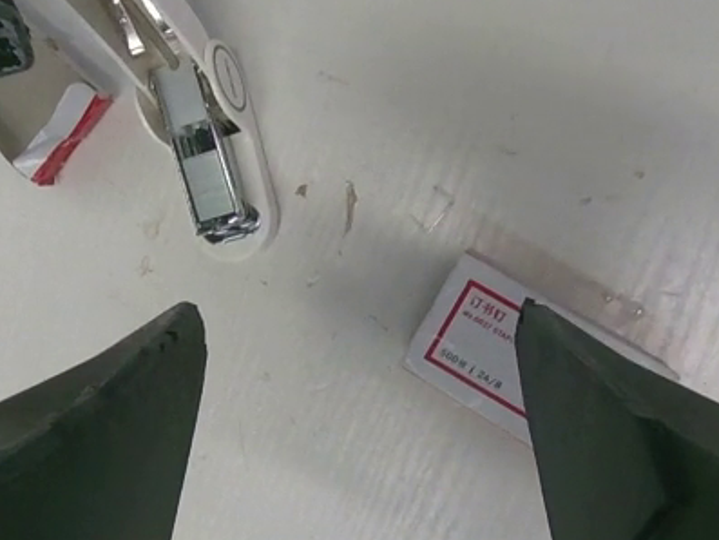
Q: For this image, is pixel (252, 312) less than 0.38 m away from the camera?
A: yes
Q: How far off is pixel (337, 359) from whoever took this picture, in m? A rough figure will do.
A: 0.22
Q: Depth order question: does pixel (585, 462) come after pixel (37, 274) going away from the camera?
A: no
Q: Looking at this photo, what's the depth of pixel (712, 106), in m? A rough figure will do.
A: 0.19
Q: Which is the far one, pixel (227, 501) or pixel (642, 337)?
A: pixel (227, 501)
